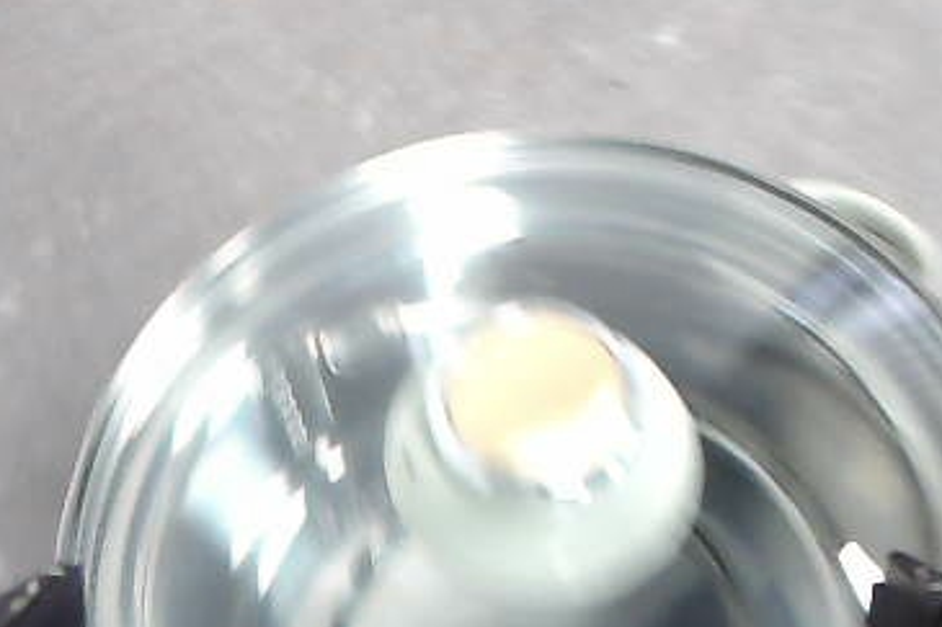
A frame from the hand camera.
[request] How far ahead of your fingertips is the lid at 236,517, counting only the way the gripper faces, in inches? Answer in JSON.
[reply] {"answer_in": 7.2}
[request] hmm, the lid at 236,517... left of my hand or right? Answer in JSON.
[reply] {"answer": "left"}
